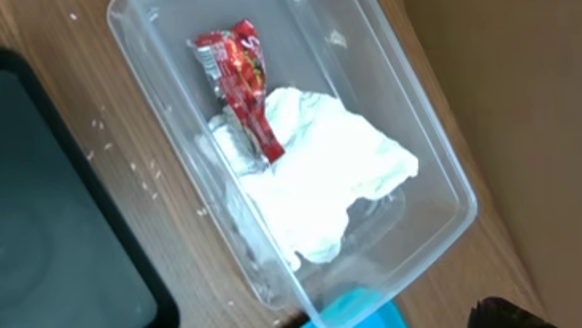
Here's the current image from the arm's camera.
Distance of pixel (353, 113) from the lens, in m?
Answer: It's 0.528 meters away.
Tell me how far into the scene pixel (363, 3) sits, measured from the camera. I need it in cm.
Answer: Roughly 44.1 centimeters from the viewpoint.
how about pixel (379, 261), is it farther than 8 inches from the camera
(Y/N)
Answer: Y
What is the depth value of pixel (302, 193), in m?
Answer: I'd estimate 0.476 meters.
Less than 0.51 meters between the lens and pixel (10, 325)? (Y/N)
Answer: Y
